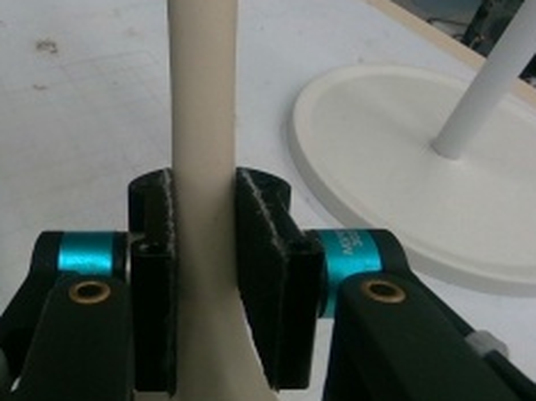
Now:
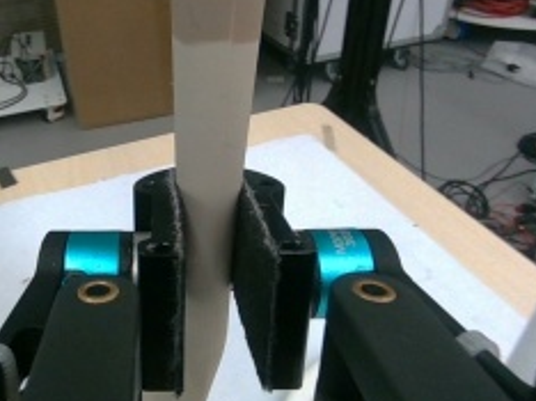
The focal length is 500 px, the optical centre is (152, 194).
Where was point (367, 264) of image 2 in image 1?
on the gripper
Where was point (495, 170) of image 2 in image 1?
hidden
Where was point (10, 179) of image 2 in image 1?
out of view
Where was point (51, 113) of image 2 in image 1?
out of view
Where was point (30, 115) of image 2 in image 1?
out of view
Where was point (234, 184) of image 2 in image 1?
moved
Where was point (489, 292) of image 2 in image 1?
[435, 46]
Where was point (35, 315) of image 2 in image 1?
on the gripper
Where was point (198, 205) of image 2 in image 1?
moved
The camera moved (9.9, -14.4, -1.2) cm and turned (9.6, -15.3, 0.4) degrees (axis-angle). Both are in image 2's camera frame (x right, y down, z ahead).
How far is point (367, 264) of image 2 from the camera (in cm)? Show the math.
Same point in image 1: it moves with the camera, so can't triangulate
Depth by eye ≈ 7.8 cm
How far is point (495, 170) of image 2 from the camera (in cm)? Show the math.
Same point in image 1: hidden, so can't triangulate
Depth by eye ≈ 157.9 cm
